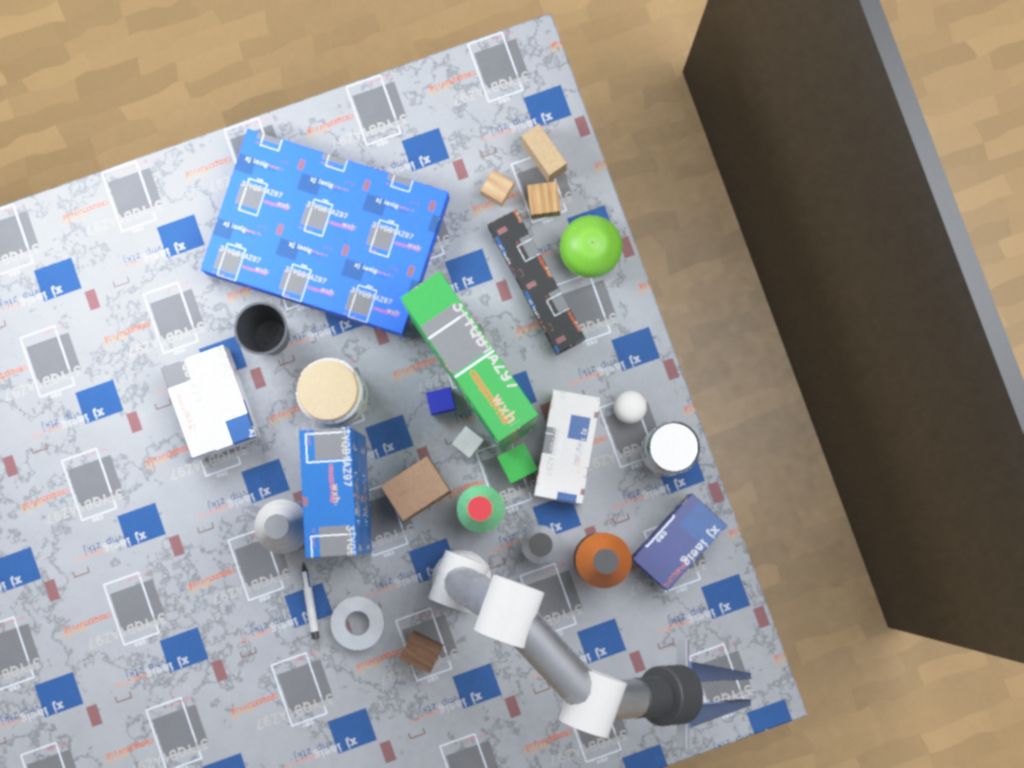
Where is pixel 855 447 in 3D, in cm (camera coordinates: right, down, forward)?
(52.6, 9.7, 291.1)

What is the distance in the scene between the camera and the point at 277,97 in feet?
10.706

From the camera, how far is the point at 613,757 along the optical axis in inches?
96.90

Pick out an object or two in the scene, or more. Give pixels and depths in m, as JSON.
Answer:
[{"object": "bottle", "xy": [281, 526], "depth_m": 2.316}]

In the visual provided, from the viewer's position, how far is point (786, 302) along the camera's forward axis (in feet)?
10.026

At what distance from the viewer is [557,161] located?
2464mm

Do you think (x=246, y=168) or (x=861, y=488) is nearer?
(x=246, y=168)

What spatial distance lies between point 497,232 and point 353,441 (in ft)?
1.199

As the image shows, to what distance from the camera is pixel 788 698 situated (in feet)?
8.091

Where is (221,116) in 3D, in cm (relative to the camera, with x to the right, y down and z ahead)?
(-49.8, -45.9, 326.1)

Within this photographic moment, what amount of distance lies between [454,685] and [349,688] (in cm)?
13.6

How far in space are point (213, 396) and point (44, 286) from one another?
283 millimetres

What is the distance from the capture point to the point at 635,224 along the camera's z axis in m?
3.244

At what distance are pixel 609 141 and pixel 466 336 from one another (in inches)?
43.58

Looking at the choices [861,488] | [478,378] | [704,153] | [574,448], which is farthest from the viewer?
[704,153]

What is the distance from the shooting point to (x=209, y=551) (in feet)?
8.149

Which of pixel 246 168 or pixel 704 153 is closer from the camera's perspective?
pixel 246 168

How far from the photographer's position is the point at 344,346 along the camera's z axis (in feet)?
8.214
